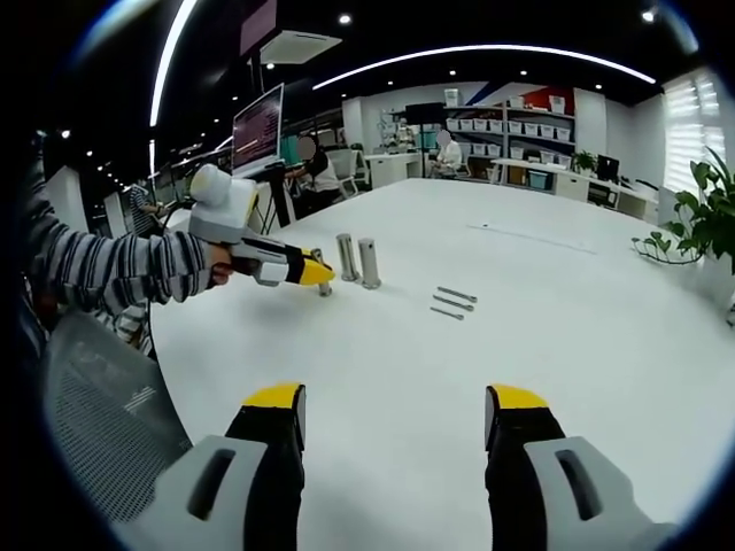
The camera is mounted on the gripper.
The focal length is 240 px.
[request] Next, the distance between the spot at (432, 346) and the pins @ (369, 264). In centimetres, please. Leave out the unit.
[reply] 13.2
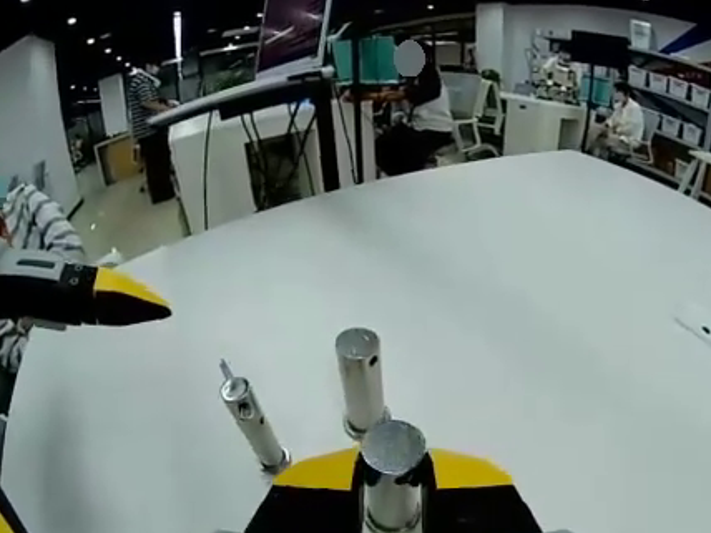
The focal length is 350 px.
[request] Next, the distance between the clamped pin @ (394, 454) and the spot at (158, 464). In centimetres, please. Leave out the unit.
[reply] 15.3
